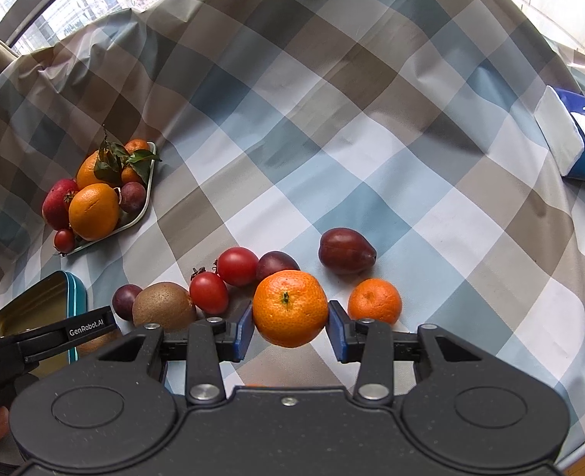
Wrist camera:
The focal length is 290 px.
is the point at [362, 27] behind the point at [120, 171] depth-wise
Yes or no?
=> No
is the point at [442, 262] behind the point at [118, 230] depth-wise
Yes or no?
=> No
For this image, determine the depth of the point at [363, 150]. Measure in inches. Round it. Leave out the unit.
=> 11
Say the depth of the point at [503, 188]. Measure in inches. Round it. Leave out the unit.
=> 9
